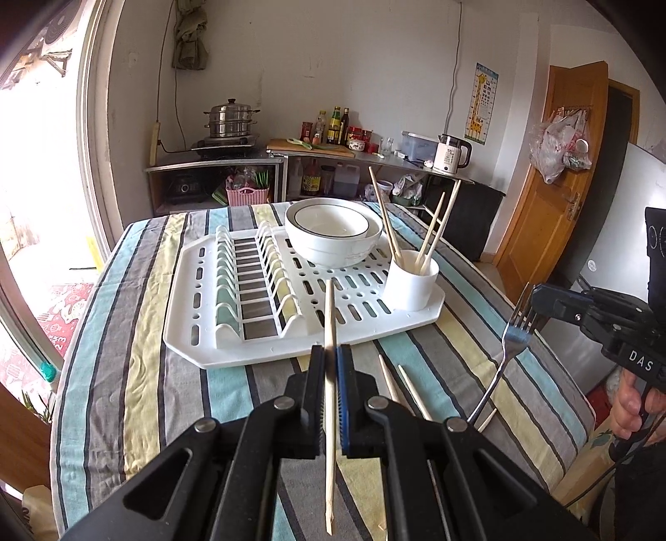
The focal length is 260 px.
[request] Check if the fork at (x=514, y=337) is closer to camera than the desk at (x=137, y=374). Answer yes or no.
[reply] Yes
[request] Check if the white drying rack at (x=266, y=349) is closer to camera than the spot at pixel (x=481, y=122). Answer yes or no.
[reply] Yes
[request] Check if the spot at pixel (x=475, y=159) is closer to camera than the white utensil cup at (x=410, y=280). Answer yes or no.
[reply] No
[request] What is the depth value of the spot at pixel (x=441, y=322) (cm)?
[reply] Its depth is about 35.1 cm.
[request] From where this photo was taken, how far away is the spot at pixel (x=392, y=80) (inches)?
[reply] Maybe 48.9 in.
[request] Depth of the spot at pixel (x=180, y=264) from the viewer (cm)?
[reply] Around 36.7 cm.
